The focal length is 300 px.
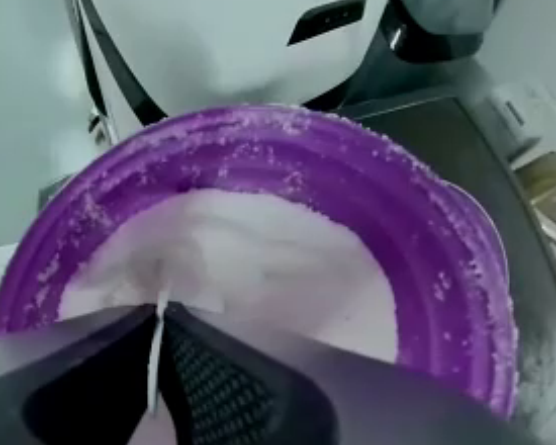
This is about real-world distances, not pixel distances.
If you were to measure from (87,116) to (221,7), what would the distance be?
1.121m

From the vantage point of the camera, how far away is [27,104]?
1.027 meters

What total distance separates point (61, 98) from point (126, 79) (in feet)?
3.424

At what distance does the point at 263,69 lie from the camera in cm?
40.7

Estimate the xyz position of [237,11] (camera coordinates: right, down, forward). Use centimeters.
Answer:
(-3.2, -23.8, 29.8)

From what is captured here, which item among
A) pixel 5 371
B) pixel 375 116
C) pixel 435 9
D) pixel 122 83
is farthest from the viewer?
pixel 435 9

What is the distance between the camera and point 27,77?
3.474 ft

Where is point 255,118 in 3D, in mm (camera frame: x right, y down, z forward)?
(-7, -40, 116)

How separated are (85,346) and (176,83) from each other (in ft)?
1.316

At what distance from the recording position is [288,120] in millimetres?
120

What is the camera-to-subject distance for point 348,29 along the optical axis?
0.437 meters

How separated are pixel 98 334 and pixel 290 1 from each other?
0.387 meters

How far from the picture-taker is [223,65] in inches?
14.43

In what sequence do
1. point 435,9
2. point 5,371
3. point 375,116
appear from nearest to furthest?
point 5,371 < point 375,116 < point 435,9

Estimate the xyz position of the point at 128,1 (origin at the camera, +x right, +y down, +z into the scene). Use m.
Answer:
(-0.171, -0.277, 0.285)

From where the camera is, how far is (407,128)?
35.1 cm

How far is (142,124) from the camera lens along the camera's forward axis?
1.555ft

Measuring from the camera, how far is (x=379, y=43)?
2.375 feet

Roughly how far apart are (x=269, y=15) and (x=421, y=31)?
622mm

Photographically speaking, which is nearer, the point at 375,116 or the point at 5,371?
the point at 5,371

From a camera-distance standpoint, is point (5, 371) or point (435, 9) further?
point (435, 9)

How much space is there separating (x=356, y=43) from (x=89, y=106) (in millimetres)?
1155
